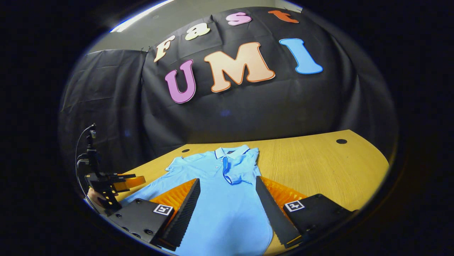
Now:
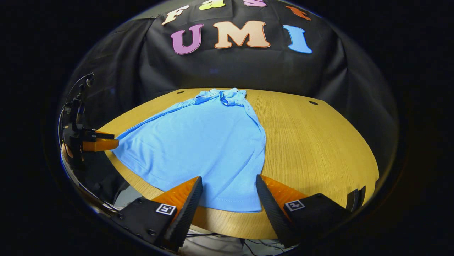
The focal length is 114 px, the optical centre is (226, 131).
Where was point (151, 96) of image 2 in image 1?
[160, 150]
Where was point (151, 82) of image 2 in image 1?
[157, 135]
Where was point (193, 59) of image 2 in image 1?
[193, 110]
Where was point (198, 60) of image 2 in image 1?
[199, 110]
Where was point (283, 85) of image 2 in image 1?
[303, 125]
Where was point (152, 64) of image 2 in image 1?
[155, 114]
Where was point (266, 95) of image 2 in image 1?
[285, 149]
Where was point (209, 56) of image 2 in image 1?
[209, 104]
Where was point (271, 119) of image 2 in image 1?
hidden
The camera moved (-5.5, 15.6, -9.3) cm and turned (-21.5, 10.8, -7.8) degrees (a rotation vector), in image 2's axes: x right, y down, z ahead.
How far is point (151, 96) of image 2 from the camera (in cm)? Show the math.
In image 1: (160, 150)
Lens distortion: too large to triangulate
Depth ~ 89.5 cm
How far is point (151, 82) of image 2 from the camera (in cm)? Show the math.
In image 1: (157, 135)
Lens distortion: too large to triangulate
Depth ~ 79.5 cm
